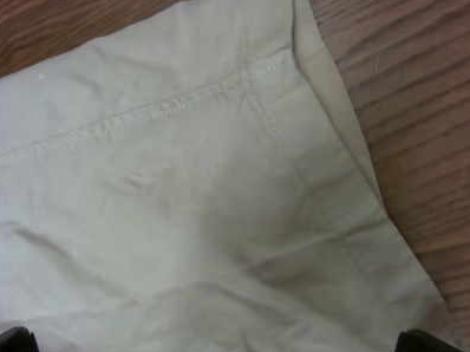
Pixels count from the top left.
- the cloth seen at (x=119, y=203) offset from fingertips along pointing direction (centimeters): 14.6
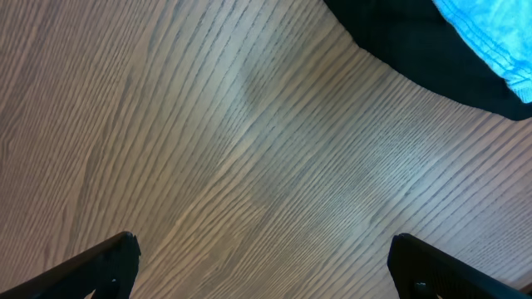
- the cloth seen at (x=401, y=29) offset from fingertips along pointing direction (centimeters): 16.8
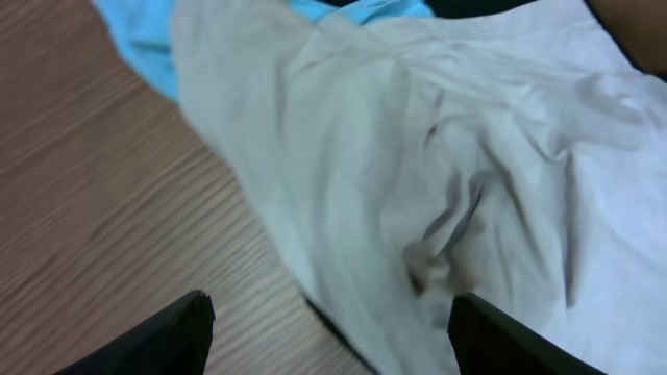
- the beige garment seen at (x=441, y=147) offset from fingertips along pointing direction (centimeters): 12.8
